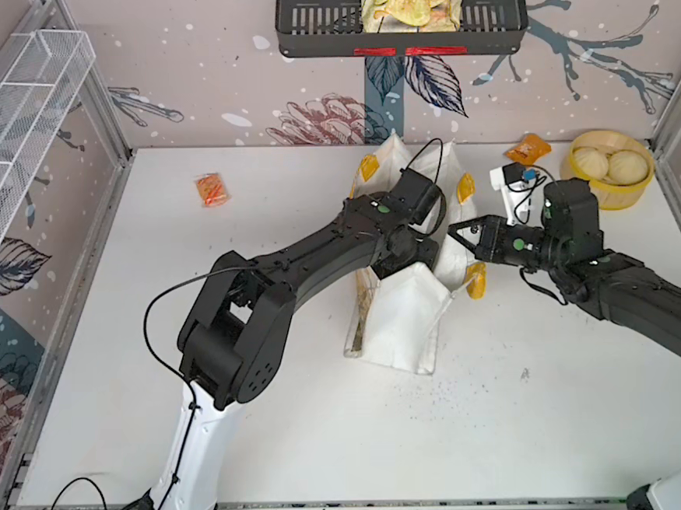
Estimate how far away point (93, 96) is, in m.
1.14
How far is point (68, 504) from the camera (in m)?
0.80
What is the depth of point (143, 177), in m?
1.20
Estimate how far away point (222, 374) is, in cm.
54.5
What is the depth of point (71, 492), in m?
0.80
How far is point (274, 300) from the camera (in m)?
0.54
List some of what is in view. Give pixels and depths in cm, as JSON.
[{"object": "orange snack packet", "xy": [212, 190], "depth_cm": 113.7}, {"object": "clear acrylic shelf", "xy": [34, 77], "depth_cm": 91.0}]
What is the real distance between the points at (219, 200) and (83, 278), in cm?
29.2
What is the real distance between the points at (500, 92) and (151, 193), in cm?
75.7
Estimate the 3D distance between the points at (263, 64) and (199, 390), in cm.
72.8
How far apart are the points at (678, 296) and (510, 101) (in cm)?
70.8
